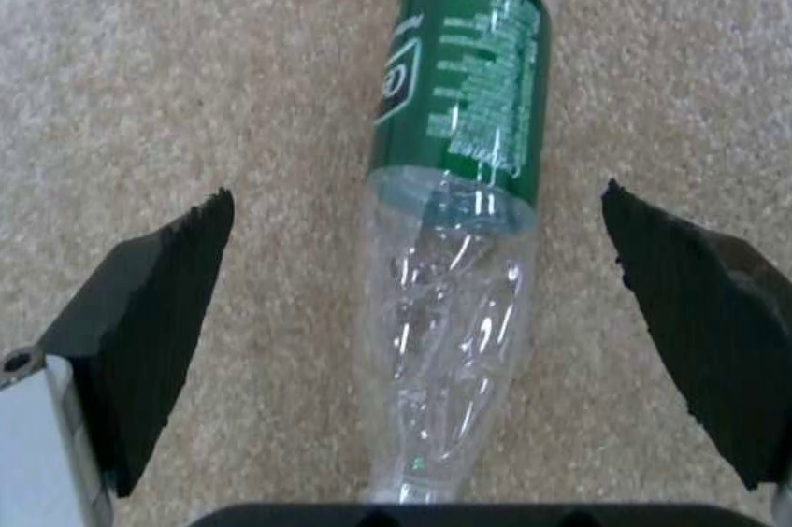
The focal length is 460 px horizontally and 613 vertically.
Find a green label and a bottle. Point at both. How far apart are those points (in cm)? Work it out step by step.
Green label: pixel (466, 78), depth ≈ 14.3 cm
Bottle: pixel (447, 243), depth ≈ 14.5 cm
Difference in the image plane ≈ 4.0 cm
Depth difference = 14.5 - 14.3 = 0.2 cm
Straight-line distance = √(difference in the image plane² + depth difference²) = √(4.0² + 0.2²) = 4.0 cm
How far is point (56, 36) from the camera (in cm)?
25.9
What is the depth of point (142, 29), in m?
0.25
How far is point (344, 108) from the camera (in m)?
0.22
